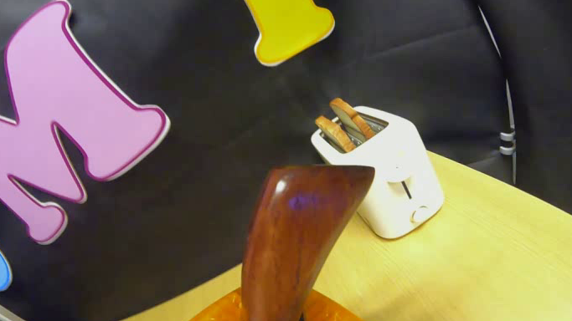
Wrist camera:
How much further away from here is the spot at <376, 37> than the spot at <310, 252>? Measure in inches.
About 12.9 inches
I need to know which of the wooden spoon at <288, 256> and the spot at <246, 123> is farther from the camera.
The spot at <246, 123>
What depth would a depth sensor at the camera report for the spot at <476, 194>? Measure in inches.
About 13.1 inches
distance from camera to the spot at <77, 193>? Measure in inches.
About 12.6 inches
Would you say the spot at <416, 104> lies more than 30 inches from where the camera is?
No
